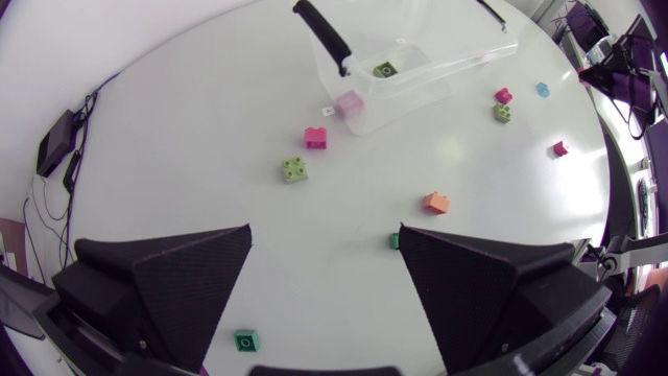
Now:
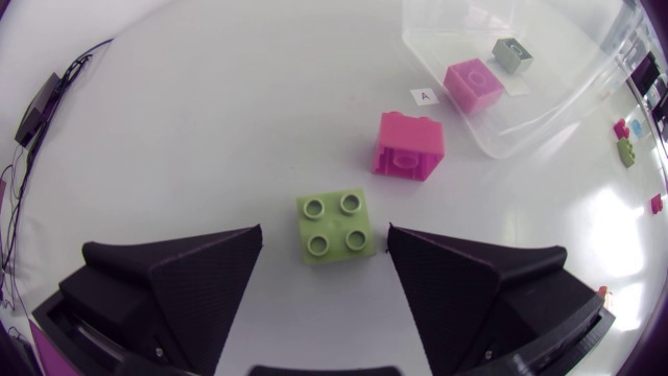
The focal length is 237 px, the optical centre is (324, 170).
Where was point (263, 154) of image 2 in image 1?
[265, 147]
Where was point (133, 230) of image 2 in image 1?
[210, 191]
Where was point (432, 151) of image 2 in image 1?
[322, 140]
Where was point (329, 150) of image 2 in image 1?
[289, 142]
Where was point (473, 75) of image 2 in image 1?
[347, 100]
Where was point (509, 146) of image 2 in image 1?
[370, 128]
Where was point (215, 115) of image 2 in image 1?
[238, 133]
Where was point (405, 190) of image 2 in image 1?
[319, 153]
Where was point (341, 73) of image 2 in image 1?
[290, 105]
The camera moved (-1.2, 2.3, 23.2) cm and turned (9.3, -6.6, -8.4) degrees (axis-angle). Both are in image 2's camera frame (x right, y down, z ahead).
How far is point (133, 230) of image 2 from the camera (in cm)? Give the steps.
Match in image 1: (210, 191)
Lens distortion: too large to triangulate
Estimated depth ≈ 12.4 cm
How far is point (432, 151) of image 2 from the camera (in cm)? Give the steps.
Match in image 1: (322, 140)
Lens distortion: too large to triangulate
Estimated depth ≈ 10.0 cm
